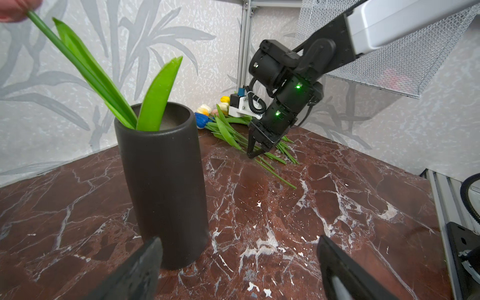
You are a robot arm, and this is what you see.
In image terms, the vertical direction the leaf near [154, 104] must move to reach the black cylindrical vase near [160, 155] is down.
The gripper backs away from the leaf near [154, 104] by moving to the right.
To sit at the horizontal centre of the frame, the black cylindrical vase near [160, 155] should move right.
